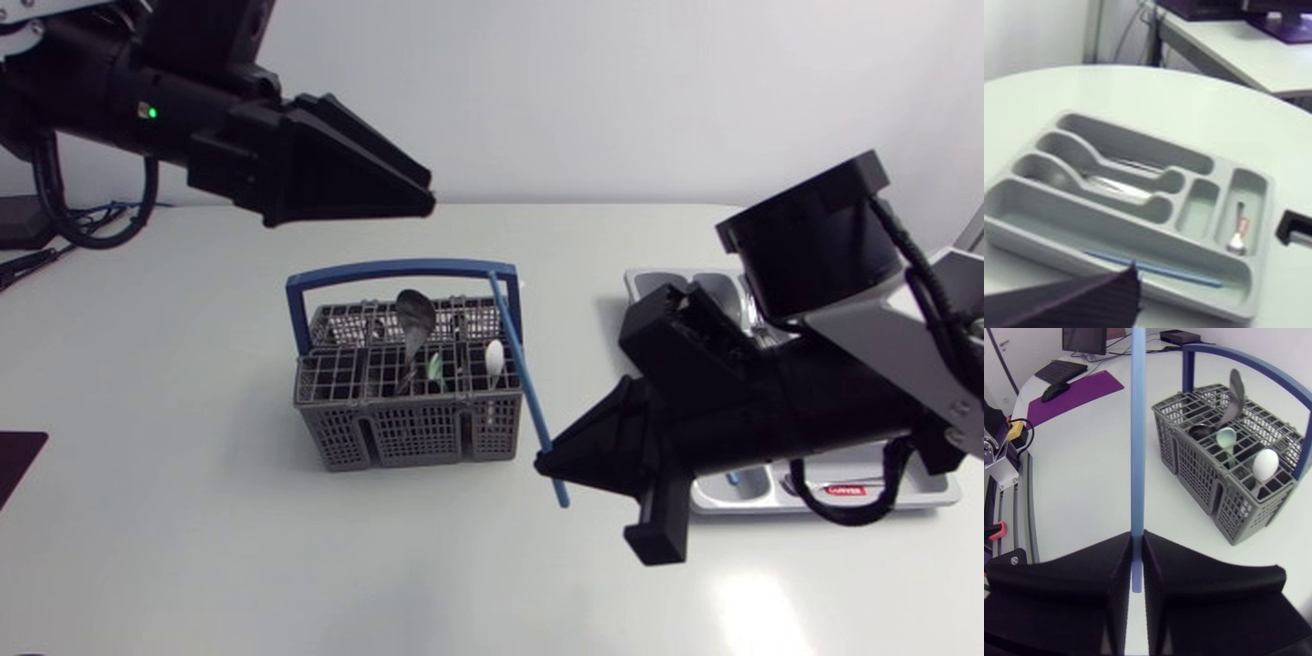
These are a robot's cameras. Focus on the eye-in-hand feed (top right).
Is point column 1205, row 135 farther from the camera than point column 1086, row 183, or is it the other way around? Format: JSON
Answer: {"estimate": "point column 1205, row 135"}
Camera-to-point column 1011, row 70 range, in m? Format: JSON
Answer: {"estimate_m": 1.124}
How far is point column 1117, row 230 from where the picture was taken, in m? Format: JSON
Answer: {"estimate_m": 0.560}
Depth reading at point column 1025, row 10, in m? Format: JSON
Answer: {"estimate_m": 1.088}
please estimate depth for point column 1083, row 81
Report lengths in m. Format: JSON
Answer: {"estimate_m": 0.967}
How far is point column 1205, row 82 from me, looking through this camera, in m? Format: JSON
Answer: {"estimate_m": 1.026}
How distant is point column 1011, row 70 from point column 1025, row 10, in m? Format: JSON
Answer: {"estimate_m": 0.156}
